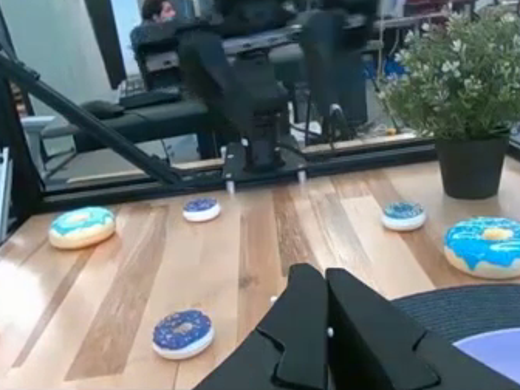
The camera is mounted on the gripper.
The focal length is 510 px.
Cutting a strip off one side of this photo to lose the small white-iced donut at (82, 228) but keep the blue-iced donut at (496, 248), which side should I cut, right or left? Left.
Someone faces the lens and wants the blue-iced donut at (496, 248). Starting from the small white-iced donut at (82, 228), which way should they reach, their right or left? Left.
